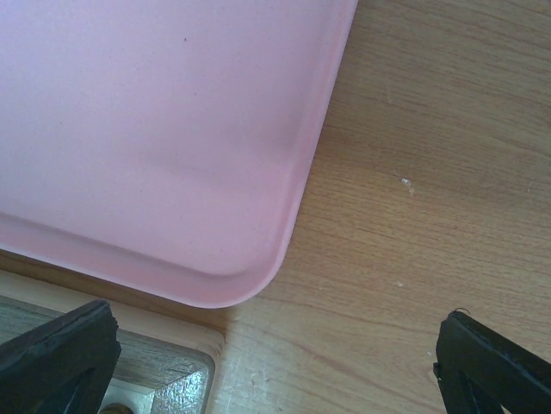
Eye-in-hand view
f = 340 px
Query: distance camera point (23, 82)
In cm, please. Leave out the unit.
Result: 15.5
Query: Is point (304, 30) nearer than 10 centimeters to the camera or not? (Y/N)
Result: N
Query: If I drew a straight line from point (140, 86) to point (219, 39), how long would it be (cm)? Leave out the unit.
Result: 4.2
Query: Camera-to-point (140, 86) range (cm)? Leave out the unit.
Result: 15.3
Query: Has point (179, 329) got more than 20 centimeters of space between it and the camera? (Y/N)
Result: N
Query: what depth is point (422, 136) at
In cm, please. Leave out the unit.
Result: 15.0
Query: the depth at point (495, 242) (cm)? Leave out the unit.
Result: 15.3
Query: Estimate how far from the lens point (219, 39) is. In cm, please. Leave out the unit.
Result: 14.9
